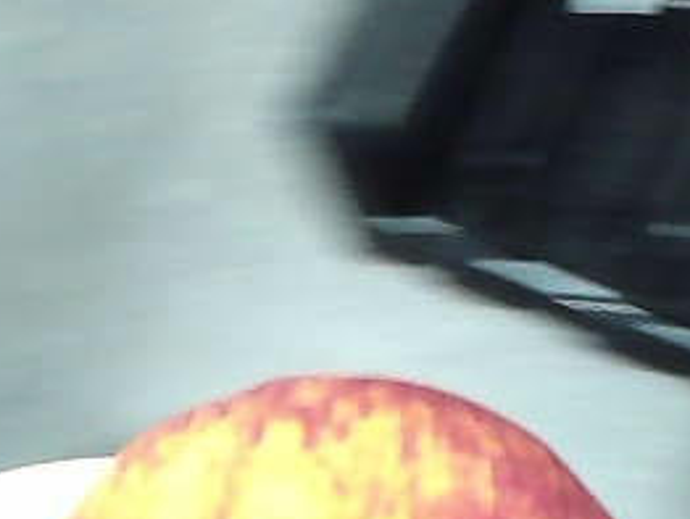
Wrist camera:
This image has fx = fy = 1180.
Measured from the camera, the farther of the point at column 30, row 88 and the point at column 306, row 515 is the point at column 30, row 88.
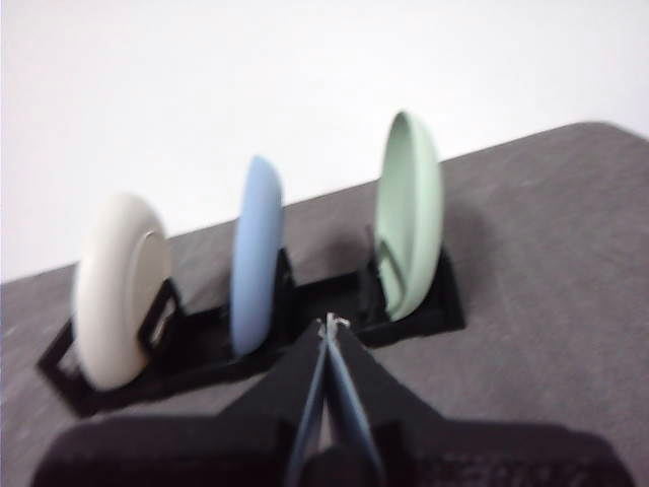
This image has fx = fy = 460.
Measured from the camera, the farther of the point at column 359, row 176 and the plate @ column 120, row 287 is the point at column 359, row 176.
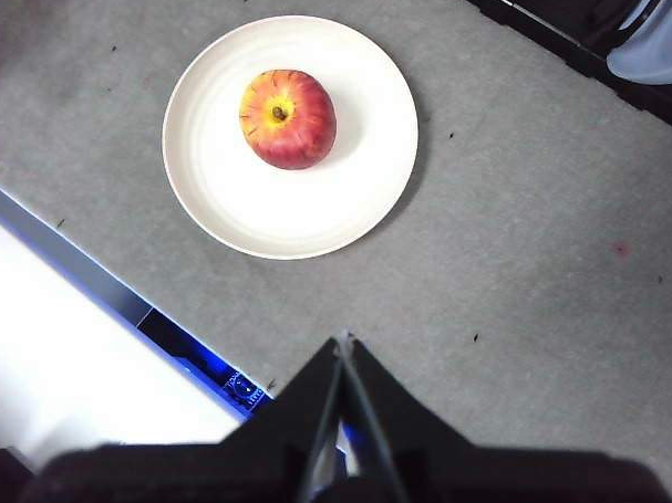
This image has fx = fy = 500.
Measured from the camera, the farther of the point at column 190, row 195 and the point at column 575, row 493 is the point at column 190, row 195.
